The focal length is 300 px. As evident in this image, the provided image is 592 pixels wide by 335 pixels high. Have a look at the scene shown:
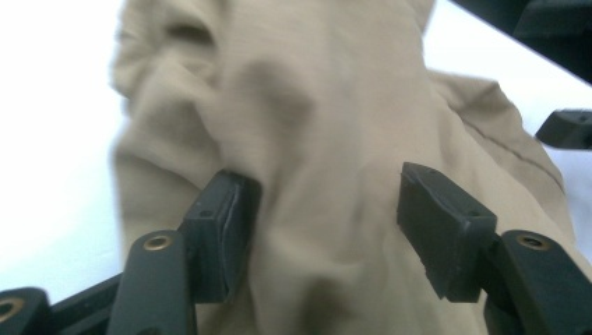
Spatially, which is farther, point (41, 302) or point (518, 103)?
point (518, 103)

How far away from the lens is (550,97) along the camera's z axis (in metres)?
0.342

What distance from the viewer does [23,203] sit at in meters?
0.167

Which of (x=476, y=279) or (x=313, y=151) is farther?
(x=313, y=151)

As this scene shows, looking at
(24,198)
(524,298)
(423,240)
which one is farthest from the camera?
(24,198)

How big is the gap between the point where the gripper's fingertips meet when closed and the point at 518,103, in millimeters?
318

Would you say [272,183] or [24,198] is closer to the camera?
[272,183]

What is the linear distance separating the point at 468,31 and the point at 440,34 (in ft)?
0.171

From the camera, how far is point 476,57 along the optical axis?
358 mm

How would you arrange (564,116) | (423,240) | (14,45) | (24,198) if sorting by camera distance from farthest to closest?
1. (14,45)
2. (24,198)
3. (564,116)
4. (423,240)

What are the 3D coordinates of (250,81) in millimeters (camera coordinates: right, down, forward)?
(-14, -26, 90)

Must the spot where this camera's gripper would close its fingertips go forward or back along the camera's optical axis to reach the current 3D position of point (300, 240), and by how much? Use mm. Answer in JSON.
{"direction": "back", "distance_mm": 26}

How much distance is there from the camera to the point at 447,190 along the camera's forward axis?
0.083m

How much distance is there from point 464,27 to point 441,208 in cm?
41.8

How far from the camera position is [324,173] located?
9.3cm

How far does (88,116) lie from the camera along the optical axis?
205mm

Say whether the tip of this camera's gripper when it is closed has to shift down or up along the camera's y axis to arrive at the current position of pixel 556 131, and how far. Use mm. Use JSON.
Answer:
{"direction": "up", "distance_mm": 25}

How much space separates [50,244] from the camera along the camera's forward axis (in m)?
0.159

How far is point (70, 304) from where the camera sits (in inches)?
2.30

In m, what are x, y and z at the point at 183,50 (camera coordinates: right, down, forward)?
(-0.040, -0.042, 0.108)

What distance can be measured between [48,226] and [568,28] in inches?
13.60

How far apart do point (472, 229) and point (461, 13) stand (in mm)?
457

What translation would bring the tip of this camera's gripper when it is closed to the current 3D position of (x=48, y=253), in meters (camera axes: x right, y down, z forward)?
(-0.139, 0.037, 0.043)

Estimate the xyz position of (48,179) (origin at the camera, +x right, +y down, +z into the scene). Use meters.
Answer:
(-0.146, 0.007, 0.177)

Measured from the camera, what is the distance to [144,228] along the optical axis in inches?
4.90

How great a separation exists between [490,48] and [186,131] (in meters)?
0.417

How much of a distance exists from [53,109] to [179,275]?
0.211 metres
